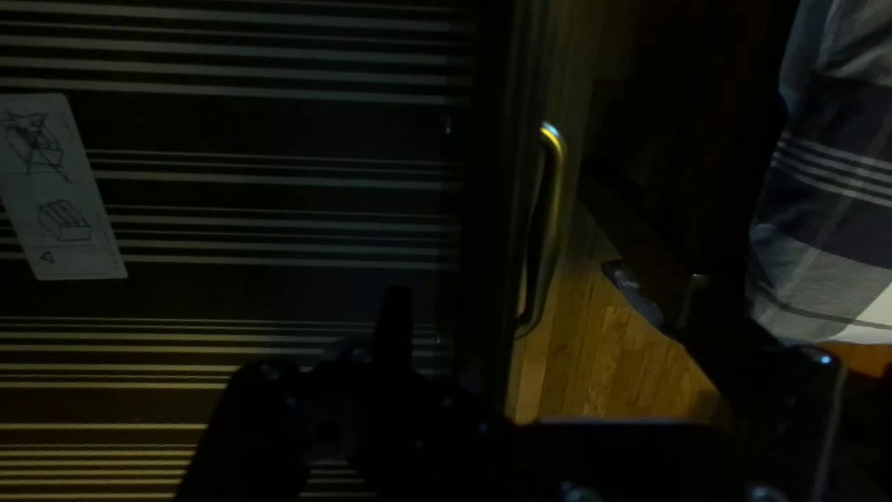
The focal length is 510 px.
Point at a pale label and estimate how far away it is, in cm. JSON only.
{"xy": [63, 188], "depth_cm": 25.2}
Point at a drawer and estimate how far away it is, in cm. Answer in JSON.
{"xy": [279, 293], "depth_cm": 28.4}
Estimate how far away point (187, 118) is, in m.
0.24
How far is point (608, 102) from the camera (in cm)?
103.7
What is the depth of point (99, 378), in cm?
30.8
